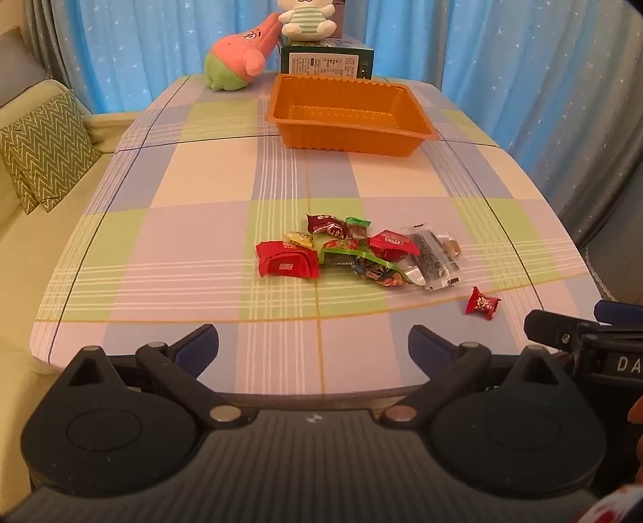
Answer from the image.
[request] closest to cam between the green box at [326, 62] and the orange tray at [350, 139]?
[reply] Pretty sure it's the orange tray.
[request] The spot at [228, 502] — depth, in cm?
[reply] Roughly 3.5 centimetres from the viewpoint.
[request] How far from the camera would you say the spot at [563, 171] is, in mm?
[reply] The camera is 886 millimetres from the spot at [563, 171].
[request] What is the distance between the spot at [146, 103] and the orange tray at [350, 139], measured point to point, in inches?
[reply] roughly 44.1 inches
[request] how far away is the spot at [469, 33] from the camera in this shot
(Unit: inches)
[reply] The camera is 26.4 inches from the spot at [469, 33].
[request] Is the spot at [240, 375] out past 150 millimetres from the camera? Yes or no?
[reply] yes
